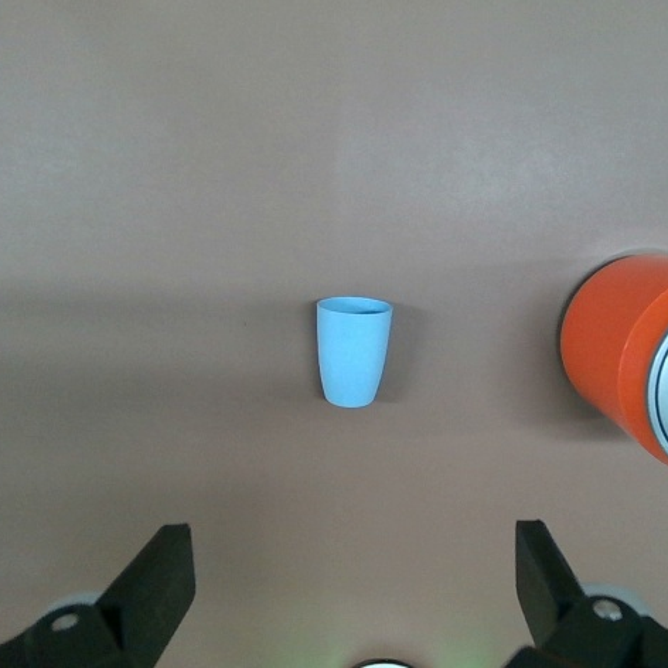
Which vertical direction in the frame moves the gripper away from the cup at (354, 324)?
down

Which side of the frame should the cup at (354, 324) be slid toward to align with the gripper?
right

